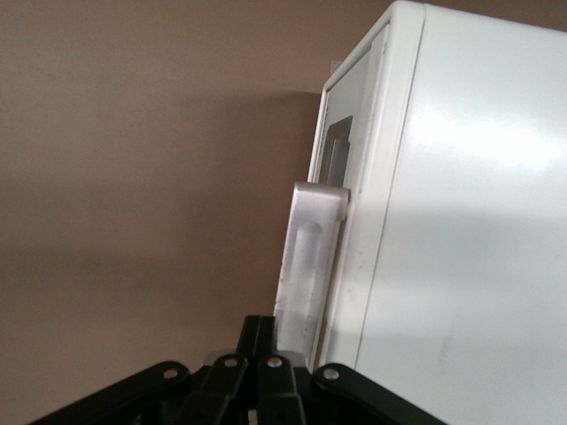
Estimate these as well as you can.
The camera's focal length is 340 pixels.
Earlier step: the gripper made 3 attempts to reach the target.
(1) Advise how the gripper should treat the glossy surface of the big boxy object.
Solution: Gently, to avoid scratching it.
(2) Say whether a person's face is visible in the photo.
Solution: No.
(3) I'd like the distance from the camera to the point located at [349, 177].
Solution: 16.5cm or so.
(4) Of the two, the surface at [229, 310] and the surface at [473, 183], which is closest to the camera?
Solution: The surface at [473, 183] sits closer.
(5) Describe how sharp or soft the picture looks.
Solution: Slightly soft and grainy.
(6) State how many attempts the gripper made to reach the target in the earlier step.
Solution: 3 attempts
